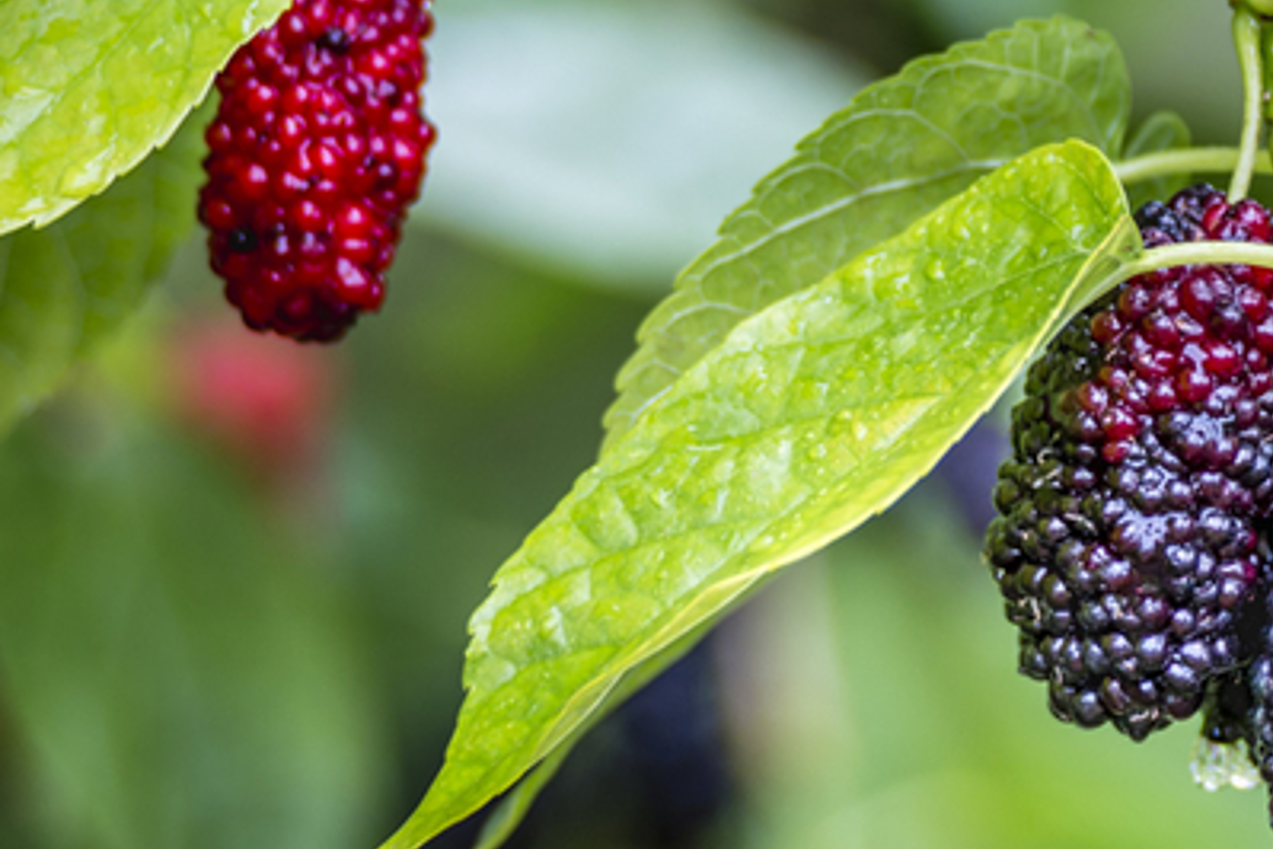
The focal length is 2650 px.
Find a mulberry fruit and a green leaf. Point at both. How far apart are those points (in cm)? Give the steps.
Mulberry fruit: at (1153, 473), depth ≈ 12.2 cm
Green leaf: at (770, 458), depth ≈ 11.5 cm
Difference across the image ≈ 1.8 cm
Depth difference = 12.2 - 11.5 = 0.7 cm
Total distance = sqrt(difference across the image^2 + depth difference^2) = sqrt(1.8^2 + 0.7^2) = 1.9 cm
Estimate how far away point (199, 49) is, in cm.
12.3
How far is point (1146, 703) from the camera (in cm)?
12.4
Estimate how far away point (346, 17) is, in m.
0.14
